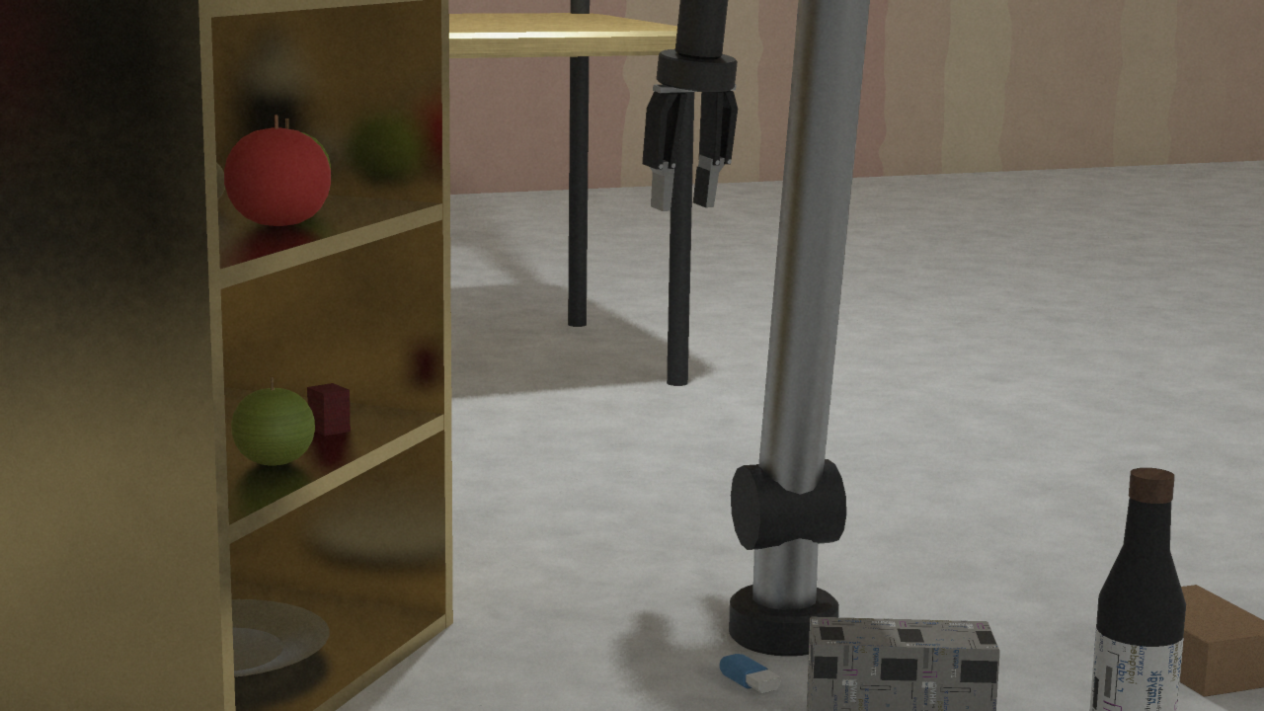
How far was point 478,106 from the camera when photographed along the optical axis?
4.09 meters

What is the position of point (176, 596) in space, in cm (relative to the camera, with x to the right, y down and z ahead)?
(-31.5, 16.7, 131.0)

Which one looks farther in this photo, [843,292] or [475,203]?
[475,203]

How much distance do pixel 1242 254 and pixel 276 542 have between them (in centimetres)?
237.5

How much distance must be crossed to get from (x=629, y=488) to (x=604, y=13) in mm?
2289

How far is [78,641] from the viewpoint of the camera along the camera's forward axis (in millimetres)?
1350

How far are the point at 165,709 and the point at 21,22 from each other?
1.584ft

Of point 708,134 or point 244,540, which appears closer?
point 244,540

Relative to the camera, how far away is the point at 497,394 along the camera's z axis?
2426 millimetres

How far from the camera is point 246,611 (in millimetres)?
1600

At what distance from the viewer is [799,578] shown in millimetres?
1590

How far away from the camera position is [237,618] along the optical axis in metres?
1.59

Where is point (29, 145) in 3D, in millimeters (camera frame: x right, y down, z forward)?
(-406, -141, 1276)

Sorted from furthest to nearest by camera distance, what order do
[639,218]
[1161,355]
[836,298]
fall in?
[639,218], [1161,355], [836,298]

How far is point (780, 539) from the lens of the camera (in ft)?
5.17

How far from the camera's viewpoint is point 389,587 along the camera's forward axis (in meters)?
1.65

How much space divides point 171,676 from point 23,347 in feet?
0.83

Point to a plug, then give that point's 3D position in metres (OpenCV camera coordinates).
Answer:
[749, 672], at (0.094, 0.254, 1.515)
